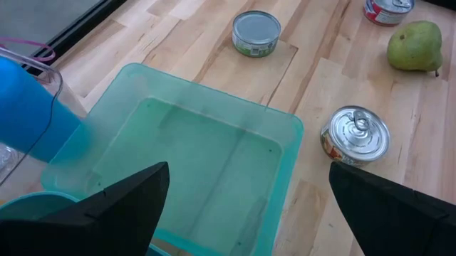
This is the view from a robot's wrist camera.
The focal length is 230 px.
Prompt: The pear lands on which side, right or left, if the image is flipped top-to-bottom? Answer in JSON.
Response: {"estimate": "right"}

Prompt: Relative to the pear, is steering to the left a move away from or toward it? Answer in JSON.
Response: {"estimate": "away from"}

